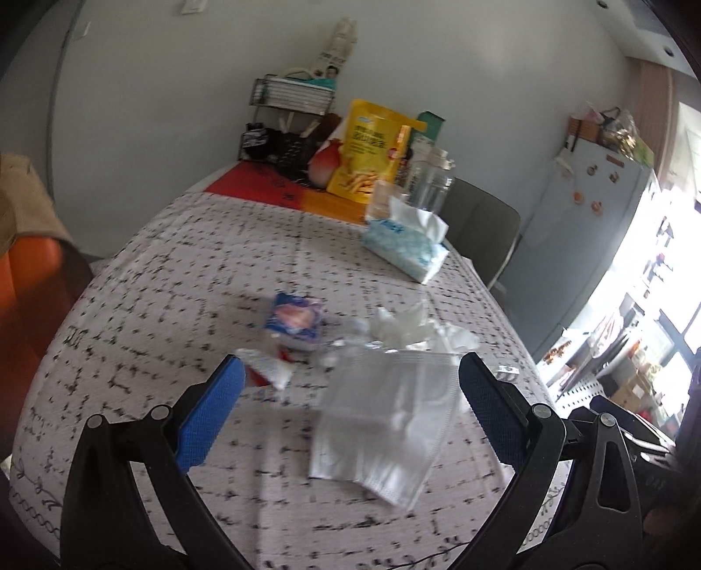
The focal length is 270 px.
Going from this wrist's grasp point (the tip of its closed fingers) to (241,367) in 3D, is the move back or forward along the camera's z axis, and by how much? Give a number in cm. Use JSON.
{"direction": "back", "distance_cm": 2.7}

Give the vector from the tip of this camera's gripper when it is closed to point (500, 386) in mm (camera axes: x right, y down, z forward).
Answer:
(53, 2, -52)

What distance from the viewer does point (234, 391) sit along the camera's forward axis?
0.315 ft

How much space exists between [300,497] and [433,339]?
0.700 feet

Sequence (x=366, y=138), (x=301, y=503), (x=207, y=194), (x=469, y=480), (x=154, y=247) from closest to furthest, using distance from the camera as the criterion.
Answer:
(x=301, y=503), (x=469, y=480), (x=154, y=247), (x=207, y=194), (x=366, y=138)

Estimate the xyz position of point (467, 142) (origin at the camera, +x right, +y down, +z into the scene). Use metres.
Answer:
(0.499, -0.588, 0.956)

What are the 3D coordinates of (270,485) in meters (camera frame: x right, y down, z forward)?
(-0.059, 0.151, 0.151)

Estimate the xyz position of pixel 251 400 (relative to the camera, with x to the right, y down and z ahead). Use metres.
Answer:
(-0.085, 0.103, 0.207)

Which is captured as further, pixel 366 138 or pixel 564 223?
pixel 564 223

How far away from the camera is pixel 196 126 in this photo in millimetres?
785

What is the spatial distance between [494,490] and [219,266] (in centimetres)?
42.4

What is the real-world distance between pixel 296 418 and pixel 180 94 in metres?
1.139

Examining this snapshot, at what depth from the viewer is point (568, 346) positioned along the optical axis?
3.376ft

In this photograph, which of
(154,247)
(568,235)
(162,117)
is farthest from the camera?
(568,235)

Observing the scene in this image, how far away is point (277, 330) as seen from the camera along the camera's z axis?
10.04 inches

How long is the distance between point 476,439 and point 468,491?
66 mm

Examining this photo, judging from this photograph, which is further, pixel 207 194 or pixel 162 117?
pixel 162 117

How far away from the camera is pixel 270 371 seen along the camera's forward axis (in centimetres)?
21.5

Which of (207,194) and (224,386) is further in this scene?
(207,194)

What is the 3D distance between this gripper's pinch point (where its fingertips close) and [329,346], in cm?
16.4

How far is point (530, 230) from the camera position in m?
1.186

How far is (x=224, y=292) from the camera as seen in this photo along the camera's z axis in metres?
0.300

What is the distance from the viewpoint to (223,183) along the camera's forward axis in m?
0.577

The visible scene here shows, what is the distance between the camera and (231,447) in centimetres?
16.5

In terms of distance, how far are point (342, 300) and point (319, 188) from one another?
0.486 metres

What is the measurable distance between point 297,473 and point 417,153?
1.016 metres

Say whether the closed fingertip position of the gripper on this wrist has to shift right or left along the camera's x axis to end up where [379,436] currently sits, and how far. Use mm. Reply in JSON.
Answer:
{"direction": "right", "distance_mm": 27}
